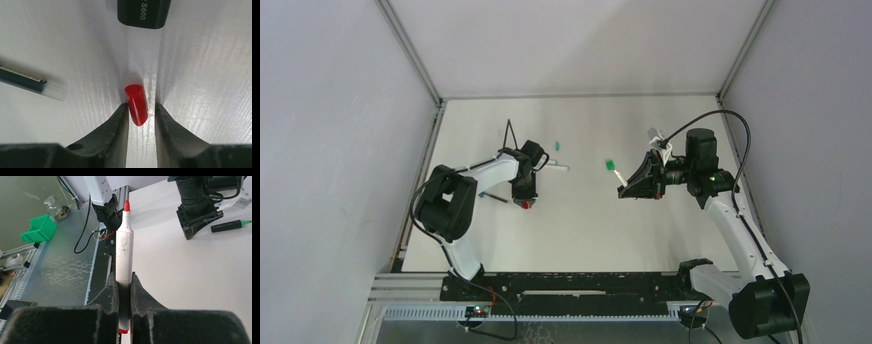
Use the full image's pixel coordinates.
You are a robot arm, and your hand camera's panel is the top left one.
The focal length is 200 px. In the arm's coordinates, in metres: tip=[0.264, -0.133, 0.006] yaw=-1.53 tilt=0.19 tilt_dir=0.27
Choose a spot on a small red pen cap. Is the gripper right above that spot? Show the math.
Small red pen cap: pixel (136, 105)
Spot straight below the gripper: (141, 106)
Gap right in the image ~ -0.003 m
Gap up in the image ~ 0.010 m
Image right, in the arm's axes = (cos(yaw), sin(yaw)) = (cos(-1.53), sin(-1.53)) = (0.041, -0.999)
Image up, in the arm's axes = (-sin(yaw), cos(yaw)) = (0.999, 0.041)
Move = gap right * image right + gap up * image up = -0.003 * (0.041, -0.999) + 0.010 * (0.999, 0.041) = (0.010, 0.003) m
Target = tip + move = (0.264, -0.133) + (0.010, 0.003) = (0.274, -0.130) m
Distance to move = sqrt(0.010**2 + 0.003**2) = 0.010 m
Lined up (within 0.02 m)? 0.010 < 0.02, so yes
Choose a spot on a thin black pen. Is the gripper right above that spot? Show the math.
Thin black pen: pixel (0, 73)
Spot straight below the gripper: (141, 106)
Gap right in the image ~ -0.089 m
Gap up in the image ~ 0.033 m
Image right, in the arm's axes = (cos(yaw), sin(yaw)) = (cos(-1.53), sin(-1.53)) = (0.041, -0.999)
Image up, in the arm's axes = (-sin(yaw), cos(yaw)) = (0.999, 0.041)
Move = gap right * image right + gap up * image up = -0.089 * (0.041, -0.999) + 0.033 * (0.999, 0.041) = (0.029, 0.090) m
Target = tip + move = (0.264, -0.133) + (0.029, 0.090) = (0.293, -0.043) m
Distance to move = sqrt(0.029**2 + 0.090**2) = 0.095 m
Lined up (within 0.02 m)? 0.095 >= 0.02, so no
